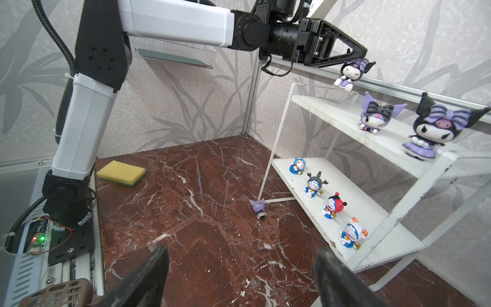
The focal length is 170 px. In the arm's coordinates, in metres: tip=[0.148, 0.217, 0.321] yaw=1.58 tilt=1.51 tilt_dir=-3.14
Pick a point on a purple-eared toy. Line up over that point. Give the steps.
Purple-eared toy: at (440, 124)
Going straight down, the gripper lands: below the picture
Gap right in the picture: about 0.210 m
Gap up in the picture: about 0.115 m
Picture right, in the arm's axes = (cos(yaw), sin(yaw)) = (cos(1.58), sin(1.58)) = (-0.009, 1.000)
Picture up, in the arm's axes = (-sin(yaw), cos(yaw)) = (-1.000, -0.009)
Move = gap right * picture right + gap up * picture up = 0.210 * (-0.009, 1.000) + 0.115 * (-1.000, -0.009) = (-0.117, 0.209) m
Target = tip + move = (0.148, 0.217) + (-0.117, 0.209) = (0.031, 0.426) m
Distance to move = sqrt((-0.117)^2 + 0.209^2) = 0.240 m
Lined up to begin with (within 0.02 m)? 0.240 >= 0.02, so no
